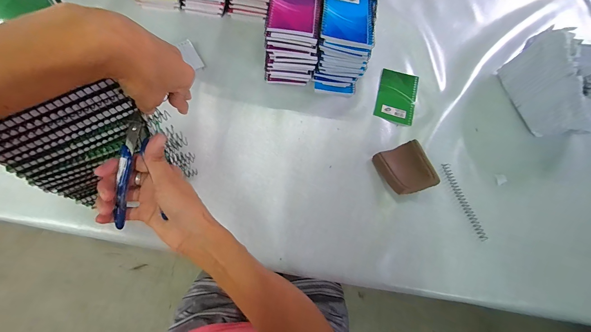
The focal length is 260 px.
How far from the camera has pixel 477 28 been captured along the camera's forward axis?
2.151ft

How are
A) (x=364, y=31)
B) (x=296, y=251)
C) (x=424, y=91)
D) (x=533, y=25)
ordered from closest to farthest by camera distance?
(x=296, y=251)
(x=364, y=31)
(x=424, y=91)
(x=533, y=25)

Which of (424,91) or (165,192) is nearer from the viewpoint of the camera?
(165,192)

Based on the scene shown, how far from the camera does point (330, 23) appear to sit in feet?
1.500

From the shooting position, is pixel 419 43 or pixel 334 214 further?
pixel 419 43

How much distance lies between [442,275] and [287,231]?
0.874 ft

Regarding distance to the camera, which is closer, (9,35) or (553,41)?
(9,35)

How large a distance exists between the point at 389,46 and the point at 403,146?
26.6cm

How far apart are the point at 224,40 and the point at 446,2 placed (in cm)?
57.6

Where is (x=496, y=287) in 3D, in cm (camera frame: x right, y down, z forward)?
(33.5, 20.3, 43.8)

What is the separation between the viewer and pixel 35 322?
107.1cm

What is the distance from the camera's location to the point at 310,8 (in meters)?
0.478

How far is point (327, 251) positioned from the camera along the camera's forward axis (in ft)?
1.394

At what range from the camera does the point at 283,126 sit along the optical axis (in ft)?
1.650

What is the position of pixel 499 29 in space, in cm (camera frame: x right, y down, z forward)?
(51.5, -34.6, 66.4)

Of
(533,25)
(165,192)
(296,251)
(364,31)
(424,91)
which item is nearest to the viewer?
(165,192)

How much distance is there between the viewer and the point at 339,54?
19.09 inches

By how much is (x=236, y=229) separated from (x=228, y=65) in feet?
1.112

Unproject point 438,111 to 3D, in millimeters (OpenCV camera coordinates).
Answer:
(295, -113, 543)

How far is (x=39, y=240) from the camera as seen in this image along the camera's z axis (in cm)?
117.5

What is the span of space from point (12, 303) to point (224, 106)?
54.41 inches

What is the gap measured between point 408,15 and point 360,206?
1.695ft

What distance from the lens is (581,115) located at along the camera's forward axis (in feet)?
1.492
